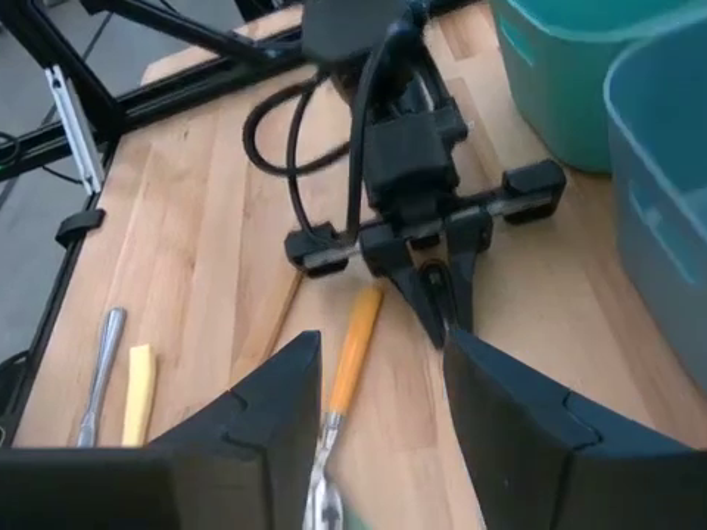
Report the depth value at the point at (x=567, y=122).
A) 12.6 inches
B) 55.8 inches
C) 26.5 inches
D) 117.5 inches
A
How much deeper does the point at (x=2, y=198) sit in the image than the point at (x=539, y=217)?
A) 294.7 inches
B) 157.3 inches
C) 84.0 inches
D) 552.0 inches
C
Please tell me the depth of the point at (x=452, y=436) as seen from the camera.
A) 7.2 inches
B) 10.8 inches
B
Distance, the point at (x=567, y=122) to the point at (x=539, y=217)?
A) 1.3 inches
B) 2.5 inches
B
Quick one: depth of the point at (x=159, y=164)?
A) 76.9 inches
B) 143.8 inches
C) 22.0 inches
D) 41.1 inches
C
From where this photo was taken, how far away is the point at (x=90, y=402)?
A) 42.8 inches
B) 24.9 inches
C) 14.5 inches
C
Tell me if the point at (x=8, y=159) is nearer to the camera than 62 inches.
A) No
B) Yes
B
